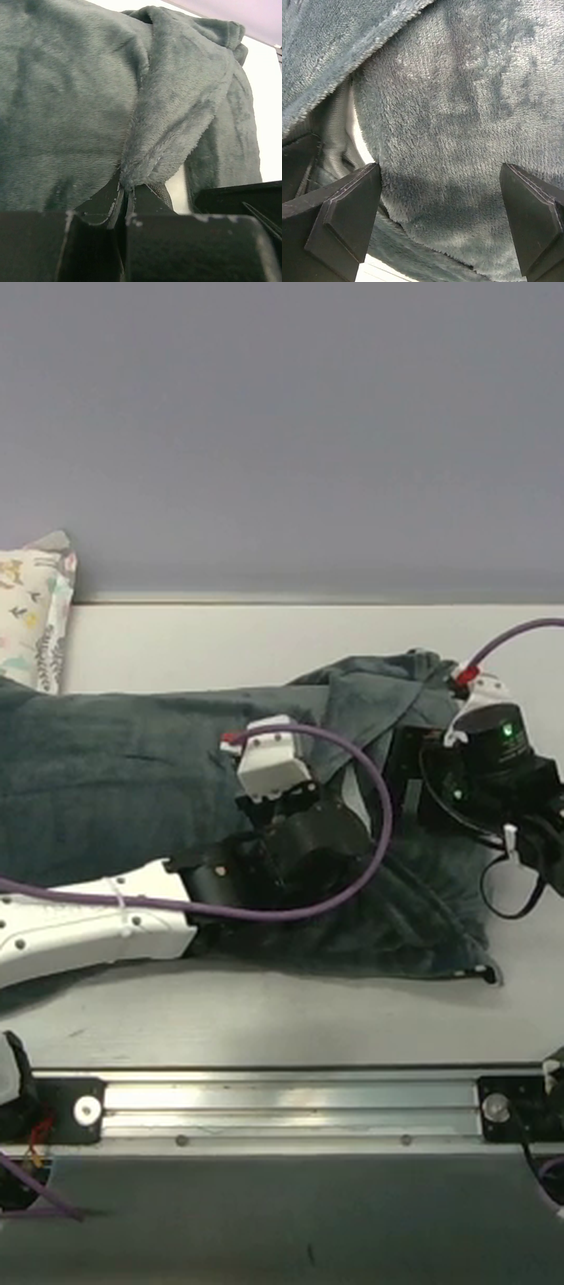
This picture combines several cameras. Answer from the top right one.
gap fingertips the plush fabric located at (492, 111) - 1.9in.
